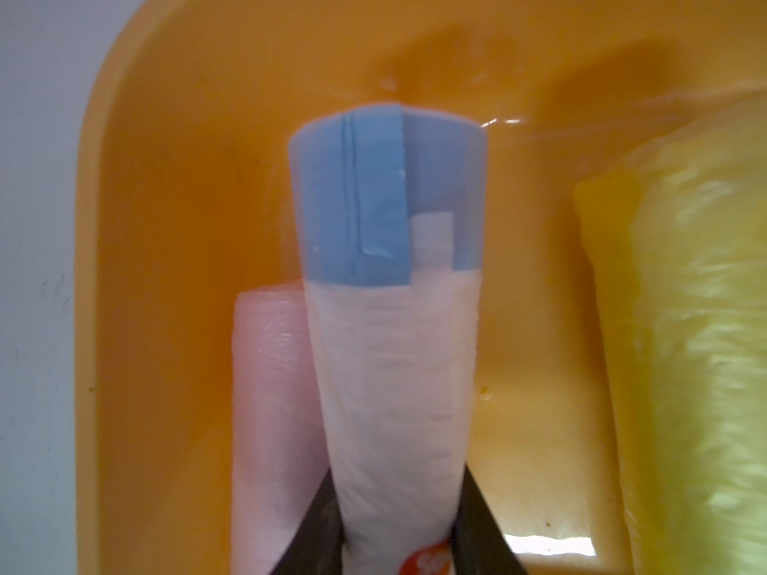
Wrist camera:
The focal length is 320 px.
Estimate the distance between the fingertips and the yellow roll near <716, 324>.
92 mm
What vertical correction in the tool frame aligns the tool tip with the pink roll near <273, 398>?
Up: 13 mm
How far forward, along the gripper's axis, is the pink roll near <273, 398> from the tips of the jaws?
12 mm
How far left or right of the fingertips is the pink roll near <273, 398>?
Left: 37 mm
